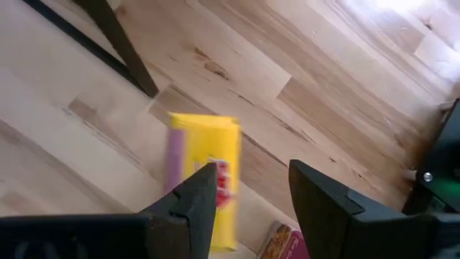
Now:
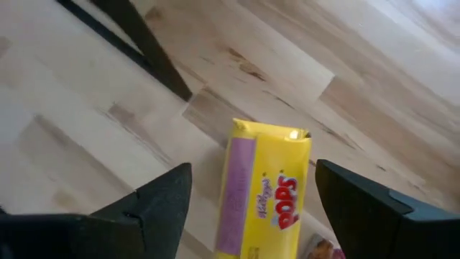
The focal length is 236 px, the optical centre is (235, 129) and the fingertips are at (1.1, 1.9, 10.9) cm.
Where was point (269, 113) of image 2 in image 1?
[233, 110]
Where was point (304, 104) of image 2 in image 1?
[265, 102]
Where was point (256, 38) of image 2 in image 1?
[221, 40]
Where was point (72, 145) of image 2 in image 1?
[26, 142]
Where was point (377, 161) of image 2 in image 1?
[329, 153]
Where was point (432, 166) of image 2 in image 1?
[372, 157]
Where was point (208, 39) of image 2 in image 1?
[175, 38]
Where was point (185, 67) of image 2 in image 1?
[152, 64]
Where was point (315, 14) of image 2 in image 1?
[274, 21]
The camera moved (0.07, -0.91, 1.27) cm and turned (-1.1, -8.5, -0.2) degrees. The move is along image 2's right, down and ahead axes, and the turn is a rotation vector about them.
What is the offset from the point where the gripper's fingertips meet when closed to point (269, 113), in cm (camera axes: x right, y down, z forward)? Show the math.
Same point in image 1: (233, 110)
Lens distortion: small
With the camera's turn undone = (233, 110) rotated by (1.1, 8.5, 0.2) degrees = (268, 105)
Parallax in y = 105 - 113 = -8 px, too small to triangulate
Depth by eye ≈ 24.3 cm
Right of the camera = (x - centre x) · depth / focal length = (269 - 235) · 24.3 / 236 = 3.5 cm
Down from the camera = (y - centre y) · depth / focal length = (113 - 129) · 24.3 / 236 = -1.6 cm
Offset = (right, down, depth) - fingertips = (3.5, -1.6, 24.3) - (1.1, 1.9, 10.9) = (2.4, -3.5, 13.4) cm
Is that point where the fingertips would close? no
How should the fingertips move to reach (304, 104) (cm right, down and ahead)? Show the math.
Same point in image 1: (265, 102)
Lens distortion: small
With the camera's turn undone = (265, 102) rotated by (1.1, 8.5, 0.2) degrees = (302, 97)
Parallax in y = 97 - 104 = -7 px, too small to triangulate
Depth by eye ≈ 24.4 cm
Right of the camera = (x - centre x) · depth / focal length = (304 - 235) · 24.4 / 236 = 7.1 cm
Down from the camera = (y - centre y) · depth / focal length = (104 - 129) · 24.4 / 236 = -2.6 cm
Offset = (right, down, depth) - fingertips = (7.1, -2.6, 24.4) - (1.1, 1.9, 10.9) = (6.0, -4.5, 13.5) cm
Is that point where the fingertips would close? no
